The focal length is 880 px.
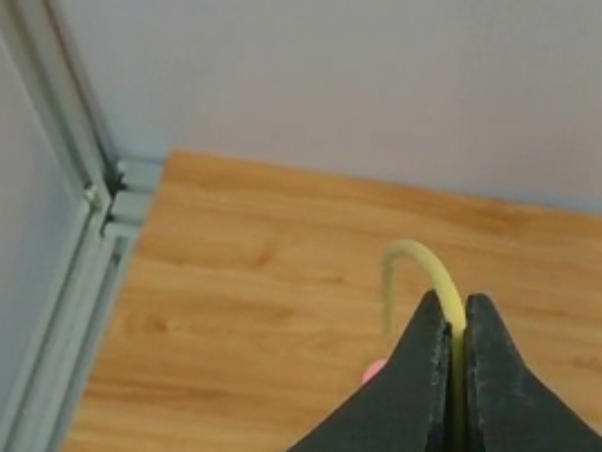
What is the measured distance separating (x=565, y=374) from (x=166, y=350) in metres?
0.283

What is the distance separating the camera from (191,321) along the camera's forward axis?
65.2 cm

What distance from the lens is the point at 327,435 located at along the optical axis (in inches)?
3.57

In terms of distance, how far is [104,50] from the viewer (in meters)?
0.637

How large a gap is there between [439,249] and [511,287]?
0.206 ft

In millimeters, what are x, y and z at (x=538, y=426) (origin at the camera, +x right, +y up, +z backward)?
(24, -21, -88)

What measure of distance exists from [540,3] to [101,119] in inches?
14.05

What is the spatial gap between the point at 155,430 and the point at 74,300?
0.464ft

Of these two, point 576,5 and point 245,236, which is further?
point 245,236

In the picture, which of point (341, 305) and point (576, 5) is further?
point (341, 305)

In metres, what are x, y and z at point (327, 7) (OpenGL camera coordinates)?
(0.018, 0.138, -0.554)

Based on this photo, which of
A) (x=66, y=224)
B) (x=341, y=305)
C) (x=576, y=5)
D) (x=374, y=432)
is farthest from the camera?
(x=66, y=224)

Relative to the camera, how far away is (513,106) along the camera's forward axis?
1.964ft

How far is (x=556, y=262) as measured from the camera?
661 mm

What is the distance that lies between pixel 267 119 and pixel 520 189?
204 mm

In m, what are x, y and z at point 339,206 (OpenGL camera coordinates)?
(0.031, 0.015, -0.696)

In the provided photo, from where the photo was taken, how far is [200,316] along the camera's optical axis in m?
0.654

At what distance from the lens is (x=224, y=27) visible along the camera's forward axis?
0.592 meters

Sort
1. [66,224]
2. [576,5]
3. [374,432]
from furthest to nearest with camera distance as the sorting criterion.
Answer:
[66,224], [576,5], [374,432]

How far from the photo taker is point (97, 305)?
69.6 centimetres

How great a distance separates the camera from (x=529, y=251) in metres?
0.667

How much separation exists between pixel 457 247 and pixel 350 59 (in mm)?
176

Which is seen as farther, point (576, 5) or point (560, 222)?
point (560, 222)
